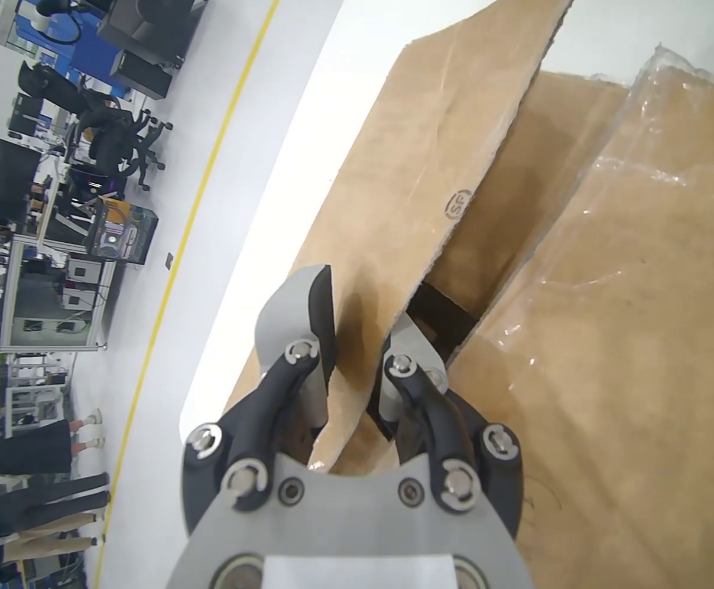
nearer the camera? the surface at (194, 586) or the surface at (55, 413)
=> The surface at (194, 586)
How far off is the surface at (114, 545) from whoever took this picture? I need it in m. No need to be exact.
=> 2.4 m
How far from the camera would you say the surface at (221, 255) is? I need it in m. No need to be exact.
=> 1.7 m
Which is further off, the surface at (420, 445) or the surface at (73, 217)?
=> The surface at (73, 217)
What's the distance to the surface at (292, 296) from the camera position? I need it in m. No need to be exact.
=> 0.1 m
